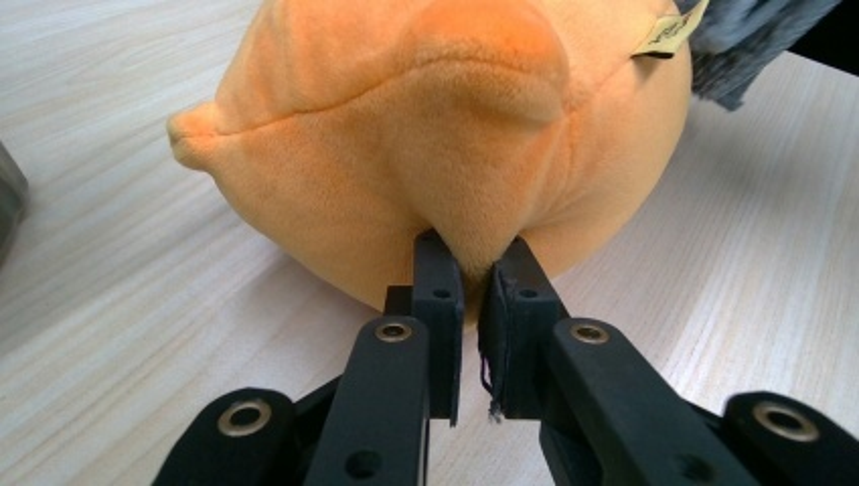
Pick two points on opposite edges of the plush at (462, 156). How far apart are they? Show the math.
True span ~ 12.6 cm
Edges: (177, 156), (669, 156)
Span in the image = 669 - 177 = 492 px
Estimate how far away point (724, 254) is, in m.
0.18
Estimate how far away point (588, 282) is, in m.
0.17
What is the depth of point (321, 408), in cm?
6.8
